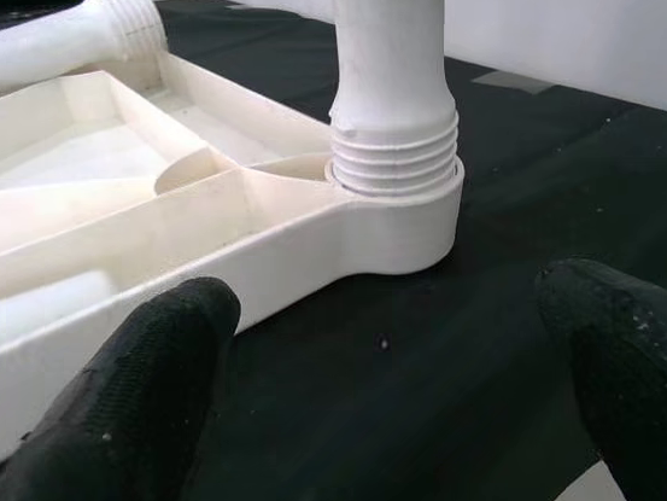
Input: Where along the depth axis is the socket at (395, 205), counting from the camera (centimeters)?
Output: 19.8
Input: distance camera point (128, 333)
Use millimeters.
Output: 74
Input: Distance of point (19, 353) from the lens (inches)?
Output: 5.8
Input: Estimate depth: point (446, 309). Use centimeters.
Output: 20.5
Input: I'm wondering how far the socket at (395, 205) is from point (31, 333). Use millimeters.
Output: 131
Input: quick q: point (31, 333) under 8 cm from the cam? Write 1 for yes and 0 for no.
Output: 0
